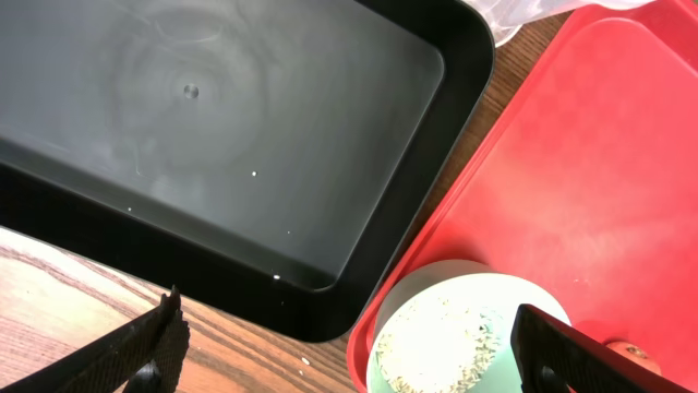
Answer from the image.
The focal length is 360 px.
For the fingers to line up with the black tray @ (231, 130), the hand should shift 6.7 cm left.
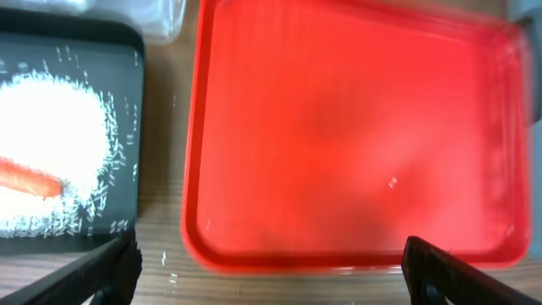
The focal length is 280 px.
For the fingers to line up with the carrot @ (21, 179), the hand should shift 19.1 cm left.
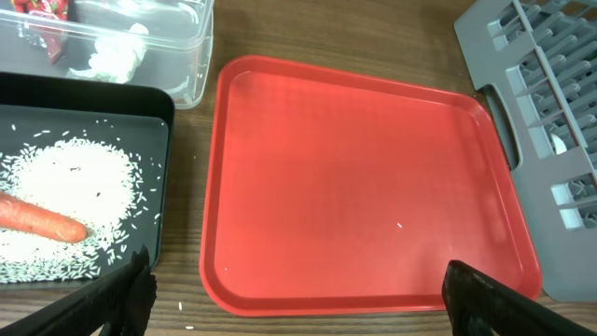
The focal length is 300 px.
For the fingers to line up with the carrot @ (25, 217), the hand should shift 22.3 cm left.
